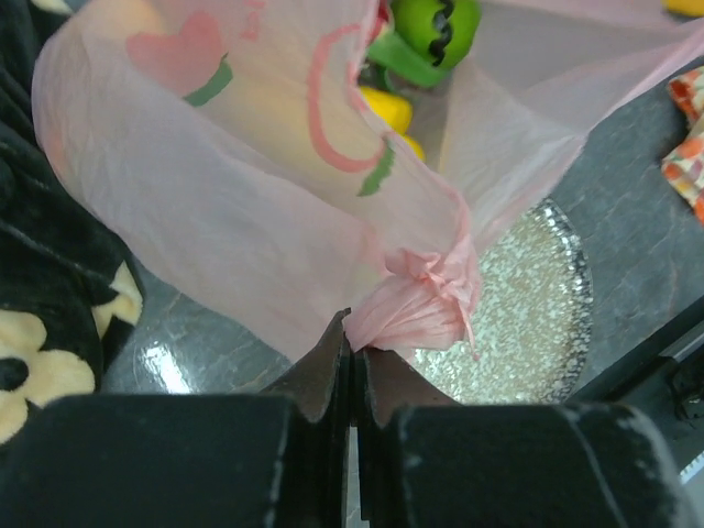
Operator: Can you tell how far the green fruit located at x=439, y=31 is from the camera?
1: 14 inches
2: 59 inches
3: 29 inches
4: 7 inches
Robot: 1
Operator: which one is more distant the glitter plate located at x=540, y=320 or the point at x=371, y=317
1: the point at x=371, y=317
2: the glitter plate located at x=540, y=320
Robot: 2
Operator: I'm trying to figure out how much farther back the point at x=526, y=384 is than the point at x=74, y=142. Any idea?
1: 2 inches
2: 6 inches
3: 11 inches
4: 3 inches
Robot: 2
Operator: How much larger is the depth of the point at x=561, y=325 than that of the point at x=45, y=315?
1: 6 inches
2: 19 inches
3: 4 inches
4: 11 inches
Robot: 1
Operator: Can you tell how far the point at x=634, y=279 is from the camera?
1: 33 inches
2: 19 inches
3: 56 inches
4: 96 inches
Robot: 2
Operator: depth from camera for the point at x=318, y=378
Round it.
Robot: 3 inches
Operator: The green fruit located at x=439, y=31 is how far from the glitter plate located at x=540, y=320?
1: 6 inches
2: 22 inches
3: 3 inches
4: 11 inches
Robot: 4
